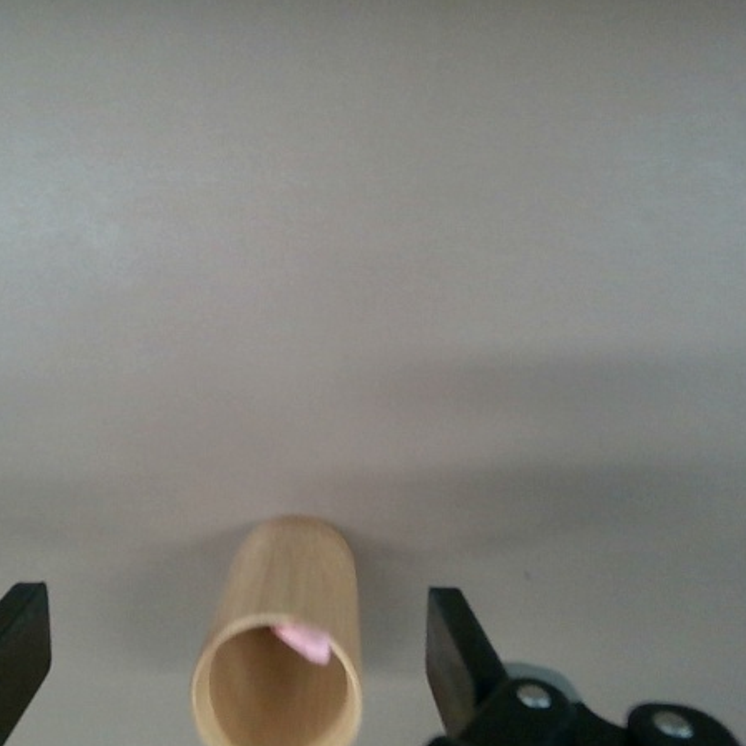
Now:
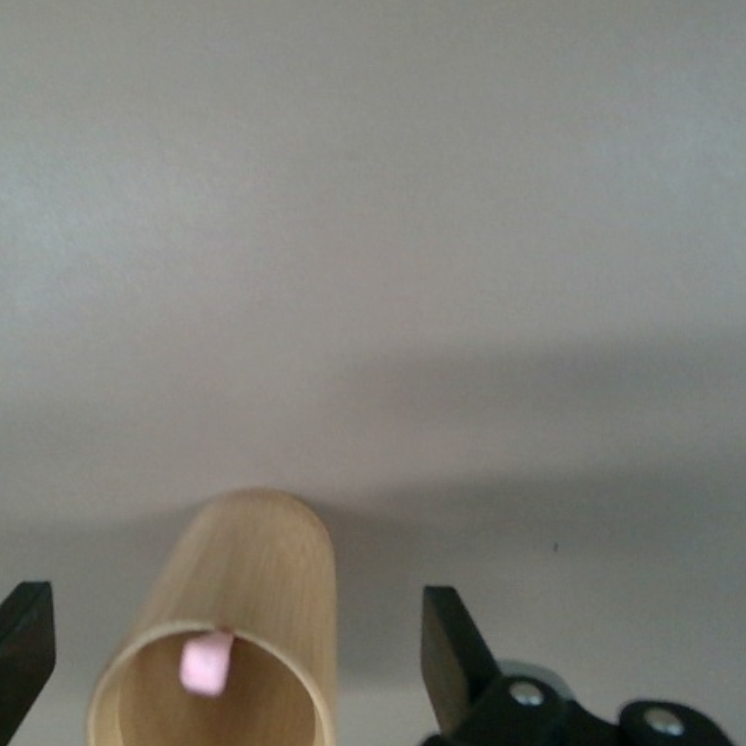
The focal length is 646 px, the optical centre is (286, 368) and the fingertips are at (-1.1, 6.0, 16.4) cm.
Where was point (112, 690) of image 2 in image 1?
[209, 668]
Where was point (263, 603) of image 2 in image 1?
[315, 607]
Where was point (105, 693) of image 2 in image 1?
[202, 673]
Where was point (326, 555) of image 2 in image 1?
[353, 576]
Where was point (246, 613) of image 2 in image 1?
[306, 613]
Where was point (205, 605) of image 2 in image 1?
[278, 603]
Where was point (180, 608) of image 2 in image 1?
[261, 604]
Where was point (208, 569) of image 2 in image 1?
[273, 576]
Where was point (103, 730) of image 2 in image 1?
[202, 699]
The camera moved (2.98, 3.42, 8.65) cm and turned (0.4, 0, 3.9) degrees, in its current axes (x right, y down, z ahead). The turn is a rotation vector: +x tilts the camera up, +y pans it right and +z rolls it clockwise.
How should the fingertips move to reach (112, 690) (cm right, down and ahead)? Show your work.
Same point in image 1: (209, 668)
Lens distortion: small
With the camera's turn undone = (209, 668) rotated by (-0.4, 0, -3.9) degrees = (230, 678)
Disparity in x = 230 - 112 = 118 px
Pixels from centre = 230 - 286 = -56 px
Depth = (focal length * move right - pixels from centre * move ahead) / disparity = (646 * 2.98 - (-56) * 8.65) / 118 = (1925.08 - (-484.4)) / 118 = 2409.48 / 118 = 20.4 cm
Right of the camera ≈ -5.6 cm
Down from the camera ≈ 10.3 cm
Offset = (right, down, depth) - fingertips = (-5.6, 10.3, 20.4) - (-1.1, 6.0, 16.4) = (-4.5, 4.3, 4.0) cm
Would closing now pinch that exact spot? no
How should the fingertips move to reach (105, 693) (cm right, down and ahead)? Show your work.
Same point in image 1: (202, 673)
Lens distortion: small
With the camera's turn undone = (202, 673) rotated by (-0.4, 0, -3.9) degrees = (223, 684)
Disparity in x = 223 - 105 = 118 px
Pixels from centre = 223 - 286 = -63 px
Depth = (focal length * move right - pixels from centre * move ahead) / disparity = (646 * 2.98 - (-63) * 8.65) / 118 = (1925.08 - (-544.95)) / 118 = 2470.03 / 118 = 20.9 cm
Right of the camera ≈ -6.0 cm
Down from the camera ≈ 10.6 cm
Offset = (right, down, depth) - fingertips = (-6.0, 10.6, 20.9) - (-1.1, 6.0, 16.4) = (-4.9, 4.6, 4.5) cm
Would closing now pinch that exact spot? no
